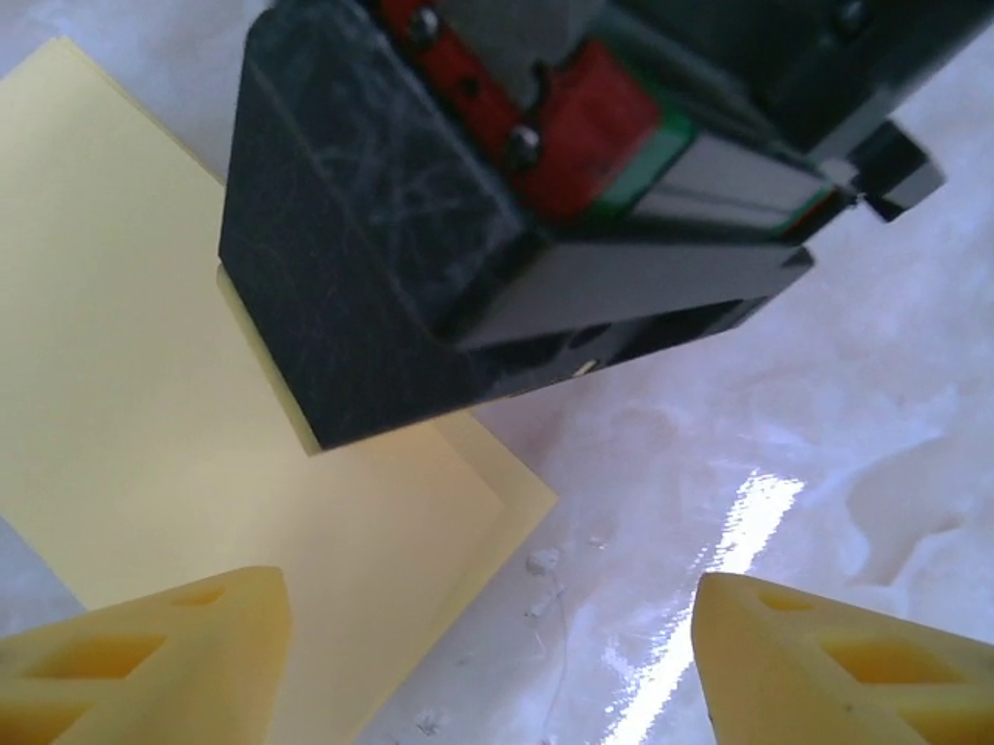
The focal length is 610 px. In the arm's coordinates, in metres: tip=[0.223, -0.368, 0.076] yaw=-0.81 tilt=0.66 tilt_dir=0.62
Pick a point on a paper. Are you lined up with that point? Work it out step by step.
Paper: pixel (157, 472)
Where the gripper would land, going straight down: (463, 561)
Error right in the picture ≈ -0.078 m
Error up in the picture ≈ 0.021 m
Picture right, in the arm's axes = (cos(yaw), sin(yaw)) = (cos(-0.81), sin(-0.81)) = (0.689, -0.724)
Picture up, in the arm's axes = (-sin(yaw), cos(yaw)) = (0.724, 0.689)
Move = error right * picture right + error up * picture up = -0.078 * (0.689, -0.724) + 0.021 * (0.724, 0.689) = (-0.039, 0.071) m
Target = tip + move = (0.223, -0.368) + (-0.039, 0.071) = (0.184, -0.297) m
Distance to move = sqrt((-0.039)^2 + 0.071^2) = 0.081 m
Lined up (within 0.02 m)? 0.081 >= 0.02, so no
